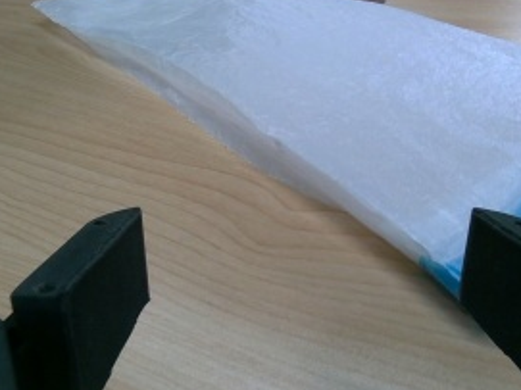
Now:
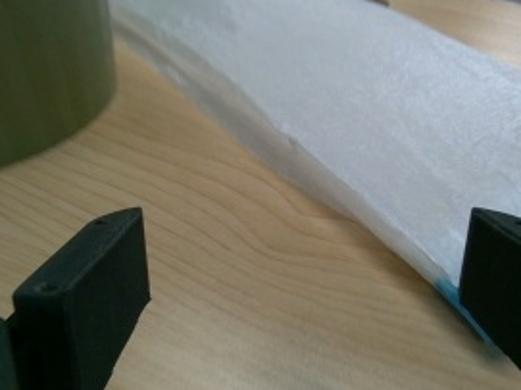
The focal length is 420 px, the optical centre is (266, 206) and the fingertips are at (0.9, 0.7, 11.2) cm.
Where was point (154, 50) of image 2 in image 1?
[154, 76]
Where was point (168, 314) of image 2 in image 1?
[160, 312]
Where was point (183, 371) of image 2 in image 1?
[173, 363]
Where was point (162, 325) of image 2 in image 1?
[154, 322]
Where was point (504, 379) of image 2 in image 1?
[493, 351]
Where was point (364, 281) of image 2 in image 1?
[350, 267]
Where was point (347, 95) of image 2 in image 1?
[336, 92]
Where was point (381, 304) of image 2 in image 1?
[367, 287]
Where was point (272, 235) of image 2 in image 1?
[261, 232]
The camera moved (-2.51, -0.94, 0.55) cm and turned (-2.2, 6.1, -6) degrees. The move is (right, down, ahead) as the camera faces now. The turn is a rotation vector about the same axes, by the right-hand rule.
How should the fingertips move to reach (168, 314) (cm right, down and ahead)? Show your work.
In image 1: (160, 312)
Lens distortion: small
With the camera's turn undone = (160, 312) rotated by (2.2, -6.1, 6) degrees = (102, 284)
Disparity in x = 102 - 168 = -66 px
Pixels from centre = 102 - 266 = -164 px
Depth = (focal length * move right - pixels from centre * move ahead) / disparity = (420 * (-2.51) - (-164) * 0.55) / (-66) = (-1054.2 - (-90.2)) / (-66) = -964 / (-66) = 14.6 cm
Right of the camera = (x - centre x) * depth / focal length = (168 - 266) * 14.6 / 420 = -3.4 cm
Down from the camera = (y - centre y) * depth / focal length = (314 - 206) * 14.6 / 420 = 3.8 cm
From the fingertips = (right, down, depth) - fingertips = (-3.4, 3.8, 14.6) - (0.9, 0.7, 11.2) = (-4.3, 3.1, 3.4) cm
Between the fingers? no
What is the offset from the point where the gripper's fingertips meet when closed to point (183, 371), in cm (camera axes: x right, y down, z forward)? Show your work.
In image 1: (173, 363)
Lens distortion: small
With the camera's turn undone = (173, 363) rotated by (2.2, -6.1, 6) degrees = (111, 336)
Disparity in x = 111 - 183 = -72 px
Pixels from centre = 111 - 266 = -155 px
Depth = (focal length * move right - pixels from centre * move ahead) / disparity = (420 * (-2.51) - (-155) * 0.55) / (-72) = (-1054.2 - (-85.25)) / (-72) = -968.95 / (-72) = 13.5 cm
Right of the camera = (x - centre x) * depth / focal length = (183 - 266) * 13.5 / 420 = -2.7 cm
Down from the camera = (y - centre y) * depth / focal length = (371 - 206) * 13.5 / 420 = 5.3 cm
From the fingertips = (right, down, depth) - fingertips = (-2.7, 5.3, 13.5) - (0.9, 0.7, 11.2) = (-3.6, 4.6, 2.3) cm
Between the fingers? no
